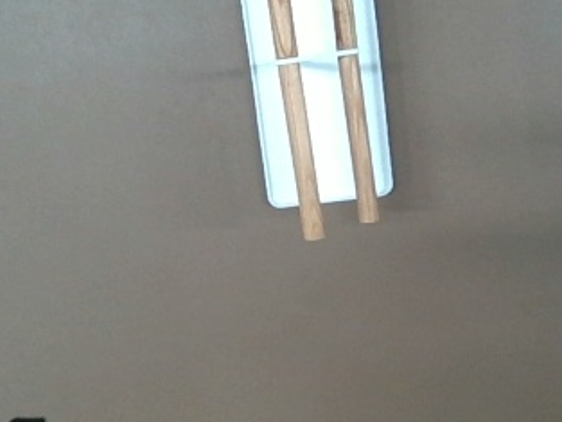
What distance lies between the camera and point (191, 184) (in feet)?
1.985

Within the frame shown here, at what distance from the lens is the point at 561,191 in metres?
0.585

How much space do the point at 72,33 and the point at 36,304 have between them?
24.4cm

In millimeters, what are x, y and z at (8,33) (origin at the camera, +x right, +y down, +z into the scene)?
(-230, -150, 588)

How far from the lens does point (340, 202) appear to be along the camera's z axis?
60.0 centimetres

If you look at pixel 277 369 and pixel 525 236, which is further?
pixel 277 369

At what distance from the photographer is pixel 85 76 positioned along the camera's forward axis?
0.591m

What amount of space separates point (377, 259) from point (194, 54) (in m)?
0.235

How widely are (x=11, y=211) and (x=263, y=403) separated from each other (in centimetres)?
28.4

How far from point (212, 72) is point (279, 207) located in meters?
0.127

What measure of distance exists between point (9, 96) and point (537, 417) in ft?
1.799

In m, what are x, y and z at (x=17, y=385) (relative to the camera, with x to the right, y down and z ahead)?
(-0.246, 0.162, 0.654)

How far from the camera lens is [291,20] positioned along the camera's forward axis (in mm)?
446

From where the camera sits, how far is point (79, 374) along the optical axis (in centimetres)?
64.8

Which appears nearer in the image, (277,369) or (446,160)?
(446,160)

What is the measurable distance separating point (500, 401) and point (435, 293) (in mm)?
120

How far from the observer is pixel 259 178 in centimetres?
60.0

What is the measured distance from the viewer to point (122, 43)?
584 millimetres

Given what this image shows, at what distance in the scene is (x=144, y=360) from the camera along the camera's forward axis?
641 millimetres

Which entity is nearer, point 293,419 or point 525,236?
point 525,236

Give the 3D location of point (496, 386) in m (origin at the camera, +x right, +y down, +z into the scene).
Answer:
(0.195, 0.159, 0.625)
